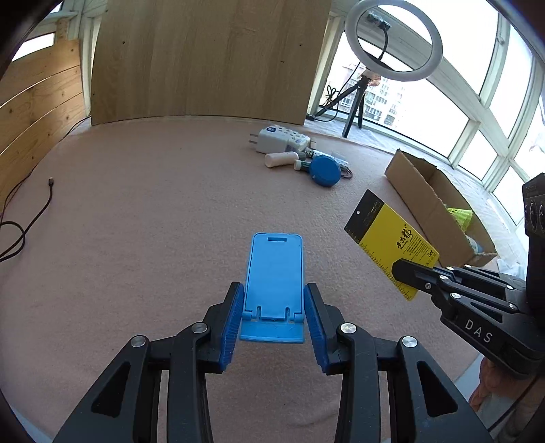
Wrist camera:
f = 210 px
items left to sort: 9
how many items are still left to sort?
9 items

Depth of the spot at (x=392, y=240) from the viewer in millimetres?
~159 mm

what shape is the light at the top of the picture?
a ring

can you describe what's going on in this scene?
a black gripper is pointed at a light blue plastic item on a big brownish table. another black arm on the right is by a yellow and black flat item, with an open cardboard box behind it. there's a ring light on a tripod, a few small things and some cables further back, and large windows on the right.

Find the distance between point (x=151, y=282) and the camera. [millimetres]
~154 mm

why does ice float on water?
ice is less dense than liquid water because water expands when it freezes.

